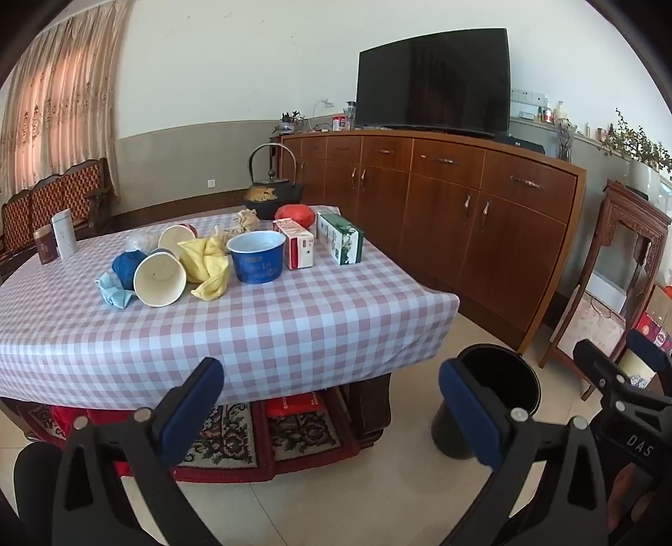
The green-and-white carton at (340, 237) sits 38 centimeters from the camera.
Seen from the camera, of the low table at (251, 328) and point (521, 258) the further one is point (521, 258).
From the viewpoint of this photo, the tipped paper cup at (159, 279) is 29 centimeters away.
Seen from the camera, of the red-and-white carton at (296, 246) and the black iron kettle at (273, 189) the further one is the black iron kettle.
In the comparison between point (434, 193) and point (253, 278), the closer to the camera is point (253, 278).
